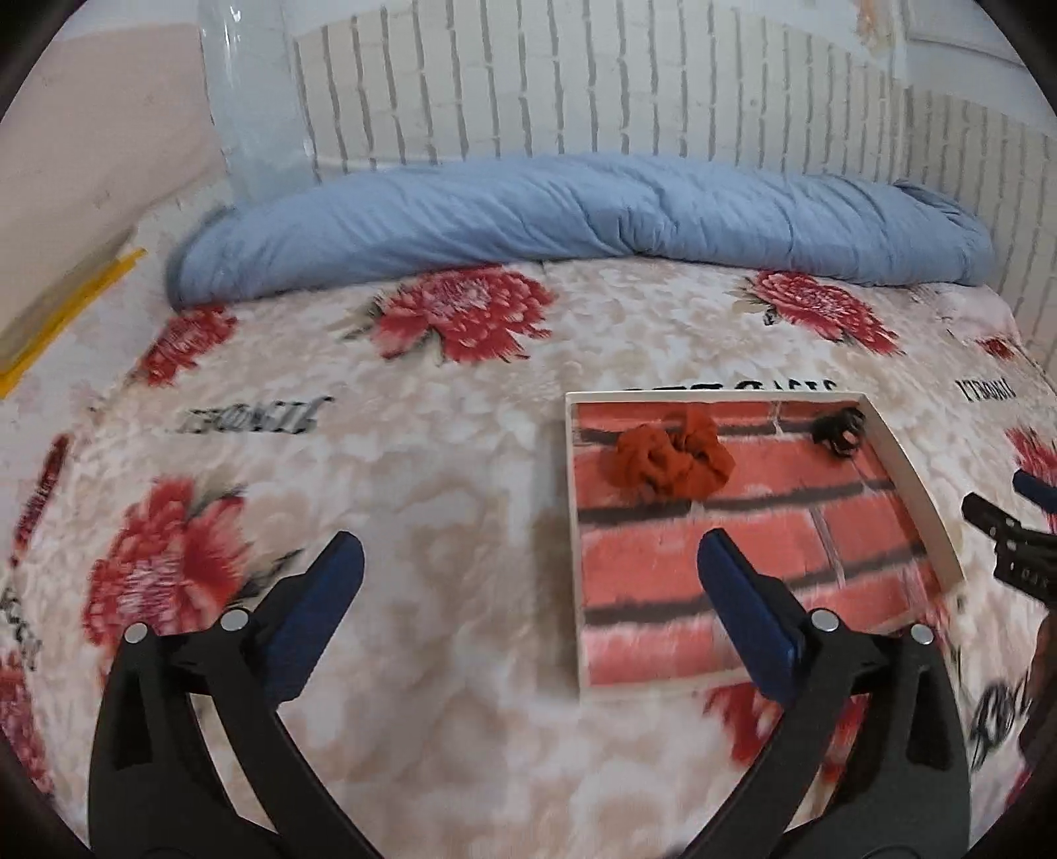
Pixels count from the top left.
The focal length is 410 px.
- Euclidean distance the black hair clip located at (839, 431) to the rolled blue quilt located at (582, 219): 19 inches
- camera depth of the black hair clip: 12 inches
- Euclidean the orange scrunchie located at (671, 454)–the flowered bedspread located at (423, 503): 7 inches
